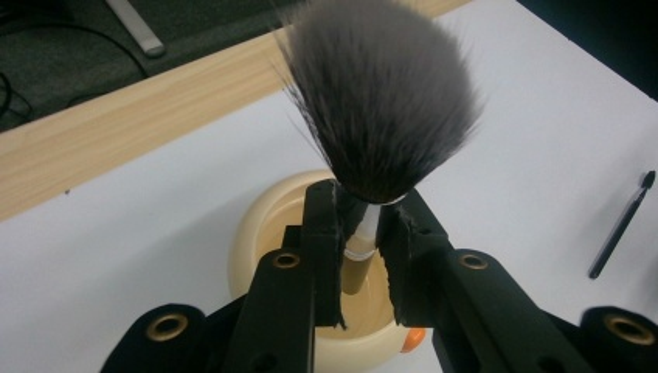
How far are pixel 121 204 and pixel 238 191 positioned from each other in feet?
0.281

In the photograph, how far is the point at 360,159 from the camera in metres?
0.072

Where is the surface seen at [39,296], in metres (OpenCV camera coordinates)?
(-0.185, 0.071, 0.215)

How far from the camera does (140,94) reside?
1.075 feet

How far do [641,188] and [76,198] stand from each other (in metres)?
0.529

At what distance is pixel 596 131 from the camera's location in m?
0.384

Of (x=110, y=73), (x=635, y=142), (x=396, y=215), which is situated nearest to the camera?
(x=396, y=215)

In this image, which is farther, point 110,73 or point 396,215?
point 110,73

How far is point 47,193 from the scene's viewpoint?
10.60 inches

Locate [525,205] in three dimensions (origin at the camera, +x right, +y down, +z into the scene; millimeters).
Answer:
(186, 19, 314)

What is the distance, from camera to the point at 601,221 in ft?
1.053

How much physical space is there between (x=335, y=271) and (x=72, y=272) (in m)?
0.229

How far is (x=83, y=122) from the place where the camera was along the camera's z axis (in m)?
0.304

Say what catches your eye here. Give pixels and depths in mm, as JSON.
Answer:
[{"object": "brush", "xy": [380, 101], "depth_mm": 67}, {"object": "thin black stick", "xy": [621, 226], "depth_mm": 321}, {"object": "holder", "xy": [258, 233], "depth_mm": 160}]

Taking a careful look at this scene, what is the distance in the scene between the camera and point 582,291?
0.281m

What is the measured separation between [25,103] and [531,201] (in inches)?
55.46

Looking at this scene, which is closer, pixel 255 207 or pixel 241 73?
pixel 255 207

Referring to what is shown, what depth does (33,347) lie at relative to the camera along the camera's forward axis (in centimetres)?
20.1
